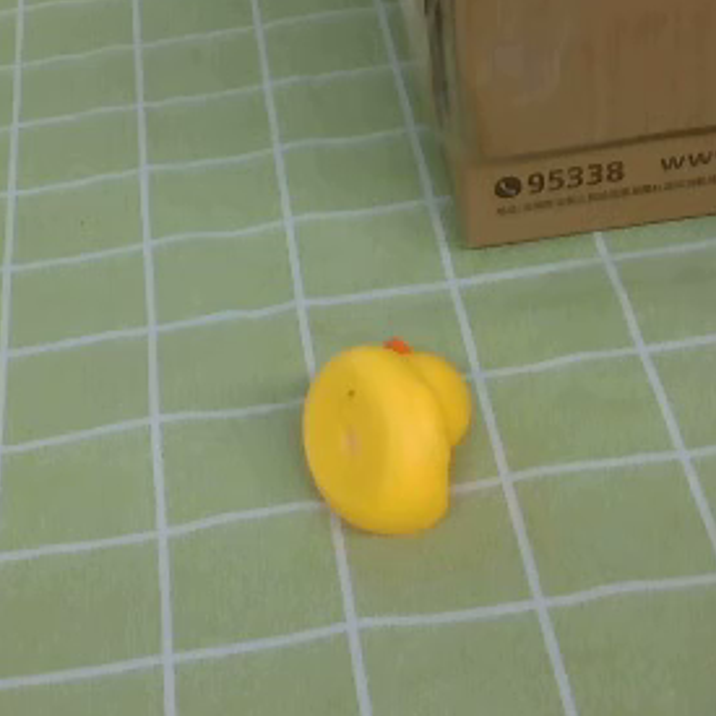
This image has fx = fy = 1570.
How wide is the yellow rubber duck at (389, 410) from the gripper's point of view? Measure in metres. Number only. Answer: 0.042
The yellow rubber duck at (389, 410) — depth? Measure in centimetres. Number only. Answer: 41.3
